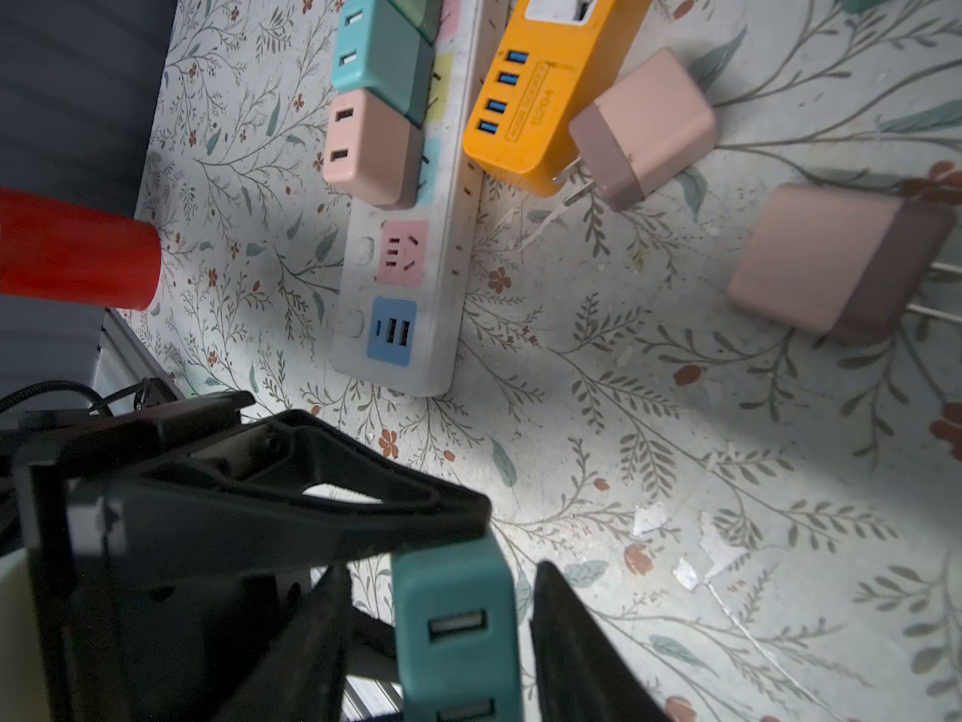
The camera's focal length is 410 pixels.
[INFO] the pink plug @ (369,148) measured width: 0.051 m.
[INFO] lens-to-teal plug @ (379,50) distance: 0.192 m.
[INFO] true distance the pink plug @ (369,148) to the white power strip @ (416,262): 0.058 m.
